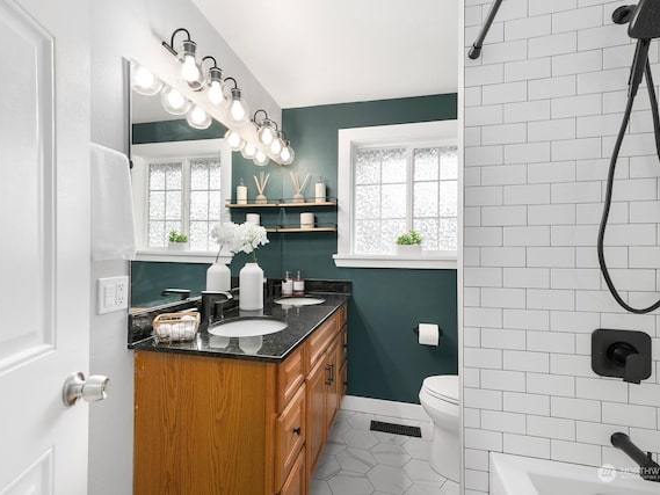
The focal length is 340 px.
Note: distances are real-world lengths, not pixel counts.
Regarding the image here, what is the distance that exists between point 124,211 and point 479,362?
1262 mm

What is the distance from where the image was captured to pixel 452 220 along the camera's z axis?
2.76 metres

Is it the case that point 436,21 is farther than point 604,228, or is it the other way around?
point 436,21

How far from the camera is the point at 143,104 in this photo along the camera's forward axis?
4.35 feet

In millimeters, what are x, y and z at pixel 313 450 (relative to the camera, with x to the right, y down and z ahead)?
(-85, 1020, 1696)

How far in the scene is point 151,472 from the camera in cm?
126

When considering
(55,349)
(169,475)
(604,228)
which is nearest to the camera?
(55,349)

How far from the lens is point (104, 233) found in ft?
3.53

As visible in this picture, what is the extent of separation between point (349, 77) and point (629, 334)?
2.19 metres

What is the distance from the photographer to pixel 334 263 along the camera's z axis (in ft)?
9.31

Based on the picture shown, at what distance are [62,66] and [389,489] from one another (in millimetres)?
2159

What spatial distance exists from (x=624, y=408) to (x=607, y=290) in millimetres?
323

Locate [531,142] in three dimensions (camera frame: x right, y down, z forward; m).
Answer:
(0.59, -0.31, 1.01)

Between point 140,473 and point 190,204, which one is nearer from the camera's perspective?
point 140,473

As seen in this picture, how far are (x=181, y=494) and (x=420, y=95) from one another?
2888 mm

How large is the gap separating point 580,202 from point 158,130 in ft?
5.11

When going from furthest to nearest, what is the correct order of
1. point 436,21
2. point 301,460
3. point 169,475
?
1. point 436,21
2. point 301,460
3. point 169,475

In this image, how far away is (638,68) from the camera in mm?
824

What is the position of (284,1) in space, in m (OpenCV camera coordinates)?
(-0.23, -1.23, 1.68)

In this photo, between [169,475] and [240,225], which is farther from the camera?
[240,225]

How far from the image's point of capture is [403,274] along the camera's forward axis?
2.71 m

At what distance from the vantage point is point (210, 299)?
66.9 inches

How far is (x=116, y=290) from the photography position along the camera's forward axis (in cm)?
118
